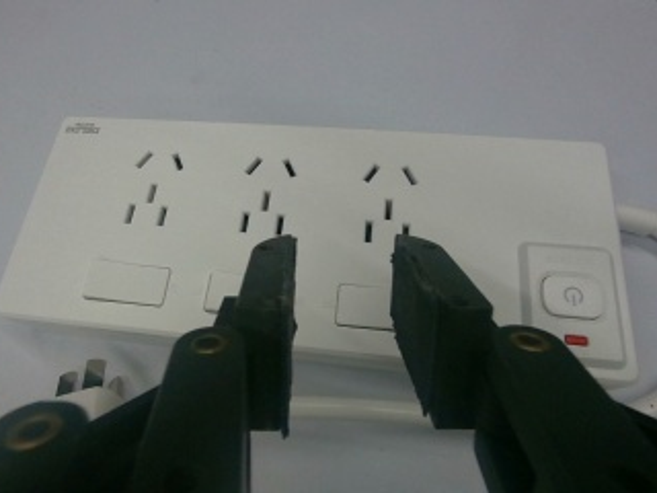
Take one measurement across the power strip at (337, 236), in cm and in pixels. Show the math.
Physical span ≈ 21.0 cm
Endpoints: (33, 203), (621, 267)
Span in pixels = √((621 - 33)² + (267 - 203)²) = 591 px
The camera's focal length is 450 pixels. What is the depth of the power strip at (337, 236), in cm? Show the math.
Distance from the camera = focal length × physical span / span in pixels = 450 × 21.0 / 591 = 16.0 cm
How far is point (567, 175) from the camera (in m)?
0.15
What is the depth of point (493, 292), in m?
0.14
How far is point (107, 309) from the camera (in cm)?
15.3
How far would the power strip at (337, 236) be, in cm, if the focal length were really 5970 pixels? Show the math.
Distance from the camera = focal length × physical span / span in pixels = 5970 × 21.0 / 591 = 212.1 cm
